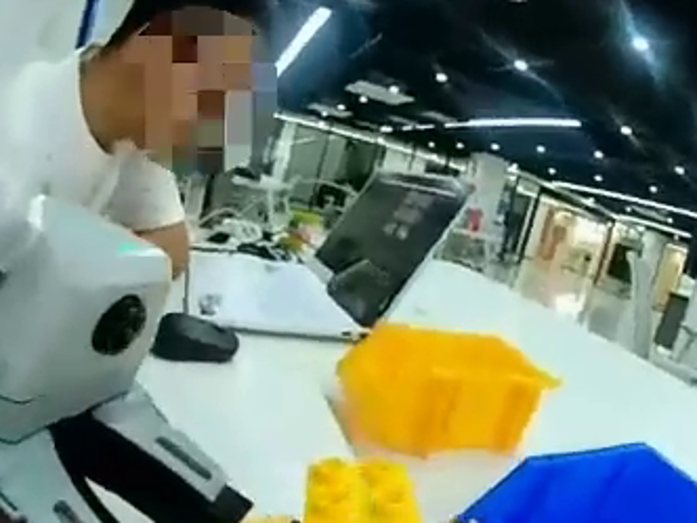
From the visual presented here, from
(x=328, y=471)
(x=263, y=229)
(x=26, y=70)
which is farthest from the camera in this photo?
(x=263, y=229)

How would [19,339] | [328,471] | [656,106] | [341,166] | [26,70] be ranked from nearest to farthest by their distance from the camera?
[19,339]
[328,471]
[26,70]
[656,106]
[341,166]

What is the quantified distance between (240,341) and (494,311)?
26.84 inches

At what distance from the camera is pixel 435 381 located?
330mm

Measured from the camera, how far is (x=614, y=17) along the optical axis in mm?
2393

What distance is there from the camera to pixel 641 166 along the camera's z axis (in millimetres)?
4511

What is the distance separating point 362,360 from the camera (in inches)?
15.81

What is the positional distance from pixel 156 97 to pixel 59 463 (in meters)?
0.426

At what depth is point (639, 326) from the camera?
3.618ft

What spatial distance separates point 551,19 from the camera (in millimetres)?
2827

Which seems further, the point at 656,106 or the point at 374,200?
the point at 656,106

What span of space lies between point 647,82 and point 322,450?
4081 mm

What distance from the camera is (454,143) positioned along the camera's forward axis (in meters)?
5.253

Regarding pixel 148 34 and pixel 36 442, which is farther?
pixel 148 34

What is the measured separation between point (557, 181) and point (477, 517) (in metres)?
5.447

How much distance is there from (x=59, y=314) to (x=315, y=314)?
0.518 meters

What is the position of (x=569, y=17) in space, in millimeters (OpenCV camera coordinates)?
(1609, -1895, 2672)

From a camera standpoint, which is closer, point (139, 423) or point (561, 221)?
point (139, 423)

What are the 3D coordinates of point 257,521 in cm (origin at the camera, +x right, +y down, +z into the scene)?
(-2.3, 6.3, 9.3)

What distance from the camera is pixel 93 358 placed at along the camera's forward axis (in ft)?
0.395

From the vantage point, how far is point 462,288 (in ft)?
3.944

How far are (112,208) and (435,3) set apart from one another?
3.541 m

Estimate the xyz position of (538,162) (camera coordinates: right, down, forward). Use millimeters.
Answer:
(2298, -1264, 5008)
